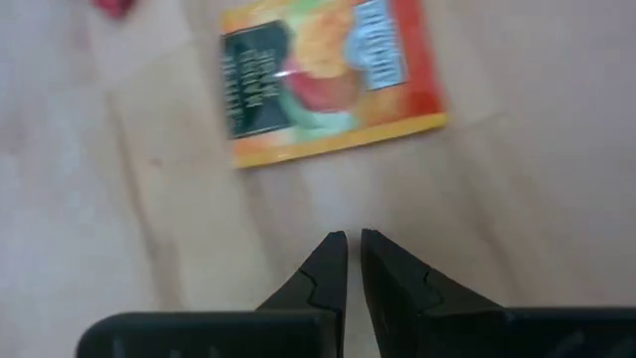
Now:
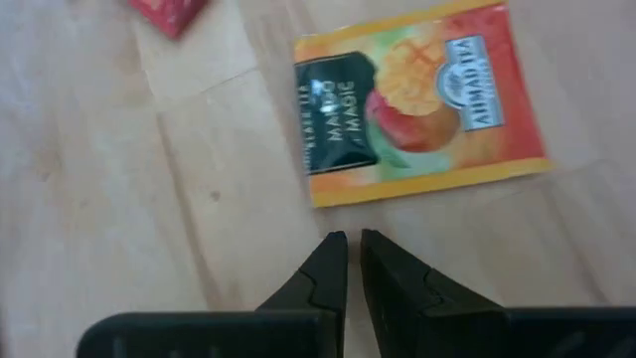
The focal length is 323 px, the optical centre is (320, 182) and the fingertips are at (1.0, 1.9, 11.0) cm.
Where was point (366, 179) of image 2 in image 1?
[283, 141]
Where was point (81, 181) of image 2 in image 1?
[43, 159]
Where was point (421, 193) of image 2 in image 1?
[332, 151]
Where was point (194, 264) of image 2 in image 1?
[140, 231]
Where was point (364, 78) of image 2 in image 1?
[283, 45]
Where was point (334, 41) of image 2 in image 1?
[257, 11]
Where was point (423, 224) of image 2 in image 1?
[334, 181]
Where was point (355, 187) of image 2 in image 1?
[273, 149]
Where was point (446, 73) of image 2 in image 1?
[354, 35]
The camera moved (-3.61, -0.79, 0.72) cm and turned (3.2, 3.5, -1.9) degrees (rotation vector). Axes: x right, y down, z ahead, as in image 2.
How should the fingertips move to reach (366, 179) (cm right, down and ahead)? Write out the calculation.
In image 1: (283, 141)
Lens distortion: small
With the camera's turn undone = (283, 141) rotated by (-3.2, -3.5, 1.9) degrees = (264, 157)
Disparity in x = 264 − 366 = -102 px
Pixels from centre = 264 − 320 = -56 px
Depth = (focal length × move right − pixels from centre × move ahead) ÷ disparity = (323 × (-3.61) − (-56) × 0.72) ÷ (-102) = (-1166.03 − (-40.32)) ÷ (-102) = -1125.71 ÷ (-102) = 11.0 cm
Right of the camera = (x − centre x) × depth ÷ focal length = (366 − 320) × 11.0 ÷ 323 = 1.6 cm
Down from the camera = (y − centre y) × depth ÷ focal length = (179 − 182) × 11.0 ÷ 323 = -0.1 cm
From the fingertips = (right, down, depth) − fingertips = (1.6, -0.1, 11.0) − (1.0, 1.9, 11.0) = (0.6, -2.0, 0.0) cm
Would closing now pinch that exact spot? no
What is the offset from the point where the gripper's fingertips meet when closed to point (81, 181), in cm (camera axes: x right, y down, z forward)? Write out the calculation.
In image 1: (43, 159)
Lens distortion: small
With the camera's turn undone = (43, 159) rotated by (-3.2, -3.5, 1.9) degrees = (9, 166)
Disparity in x = 9 − 81 = -72 px
Pixels from centre = 9 − 320 = -311 px
Depth = (focal length × move right − pixels from centre × move ahead) ÷ disparity = (323 × (-3.61) − (-311) × 0.72) ÷ (-72) = (-1166.03 − (-223.92)) ÷ (-72) = -942.11 ÷ (-72) = 13.1 cm
Right of the camera = (x − centre x) × depth ÷ focal length = (81 − 320) × 13.1 ÷ 323 = -9.7 cm
Down from the camera = (y − centre y) × depth ÷ focal length = (181 − 182) × 13.1 ÷ 323 = 0.0 cm
From the fingertips = (right, down, depth) − fingertips = (-9.7, 0.0, 13.1) − (1.0, 1.9, 11.0) = (-10.7, -1.9, 2.1) cm
Would closing now pinch that exact spot? no
